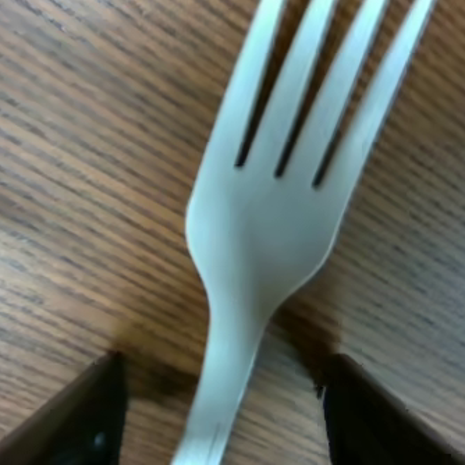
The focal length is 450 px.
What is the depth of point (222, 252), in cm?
8.7
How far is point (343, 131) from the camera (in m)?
0.079
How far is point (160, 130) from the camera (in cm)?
7.8
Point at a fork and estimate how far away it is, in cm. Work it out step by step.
Location: (263, 216)
Edges: (199, 167), (339, 226)
Span in the image = √((339 - 199)² + (226 - 167)²) = 152 px
Actual span ≈ 2.9 cm
Distance from the camera = focal length · actual span / span in the image = 450 · 2.9 / 152 = 8.6 cm
